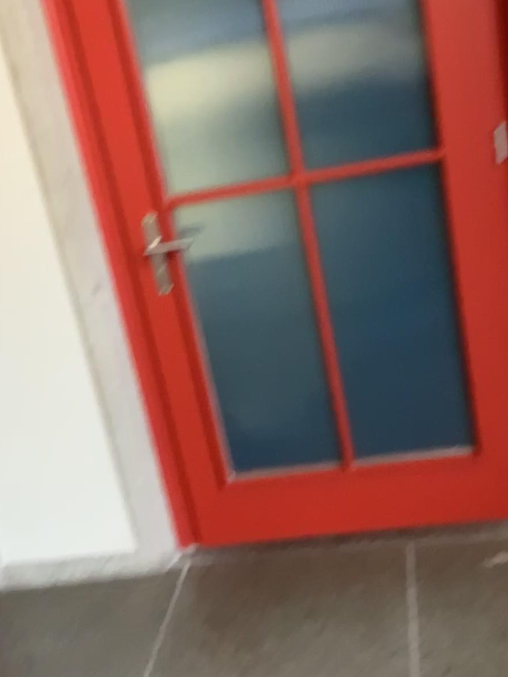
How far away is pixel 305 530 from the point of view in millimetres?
2852

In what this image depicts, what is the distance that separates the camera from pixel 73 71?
249 centimetres

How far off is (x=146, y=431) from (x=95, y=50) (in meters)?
1.11

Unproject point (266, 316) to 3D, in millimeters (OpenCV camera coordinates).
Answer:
(50, -87, 3599)

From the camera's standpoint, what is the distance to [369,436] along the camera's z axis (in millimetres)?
2740

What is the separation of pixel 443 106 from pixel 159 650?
1606mm

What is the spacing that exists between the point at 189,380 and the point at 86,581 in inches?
28.1

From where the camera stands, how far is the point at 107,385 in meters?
2.69

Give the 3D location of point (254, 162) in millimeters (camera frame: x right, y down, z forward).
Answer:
(0, -663, 3468)

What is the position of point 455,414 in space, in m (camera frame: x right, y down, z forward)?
(0.58, 0.22, 2.66)

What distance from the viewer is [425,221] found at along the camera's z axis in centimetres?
248

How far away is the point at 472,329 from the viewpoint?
8.37ft

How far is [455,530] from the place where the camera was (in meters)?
2.75

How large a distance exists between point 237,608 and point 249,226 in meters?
1.49

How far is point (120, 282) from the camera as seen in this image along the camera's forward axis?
265 centimetres

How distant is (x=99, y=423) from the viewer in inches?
108
